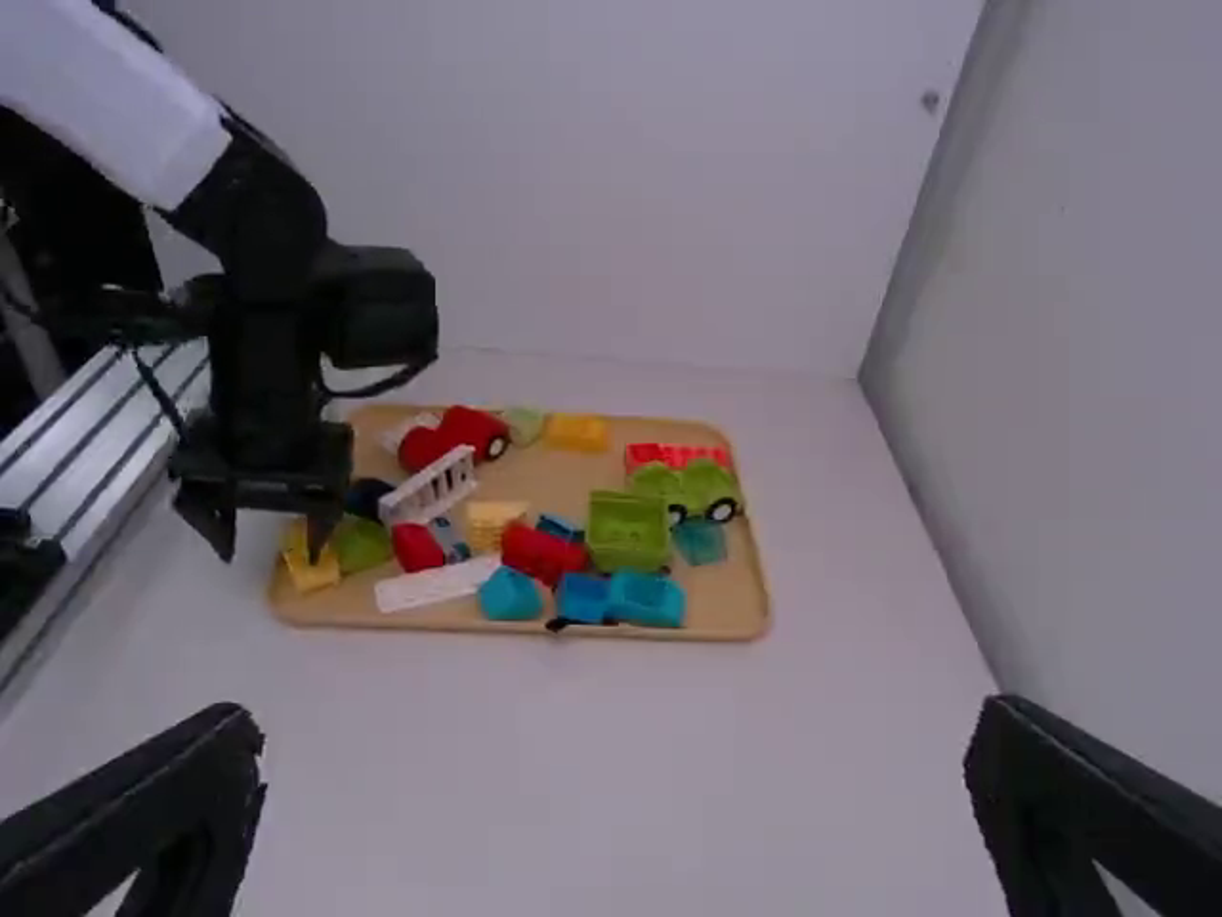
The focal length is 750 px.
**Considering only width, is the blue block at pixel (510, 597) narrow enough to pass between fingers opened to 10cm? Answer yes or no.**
yes

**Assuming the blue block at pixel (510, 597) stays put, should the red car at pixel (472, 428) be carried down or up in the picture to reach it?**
down

